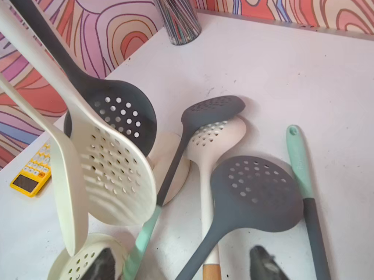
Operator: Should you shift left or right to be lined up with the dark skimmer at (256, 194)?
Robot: right
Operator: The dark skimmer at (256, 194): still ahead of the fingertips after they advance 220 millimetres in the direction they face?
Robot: no
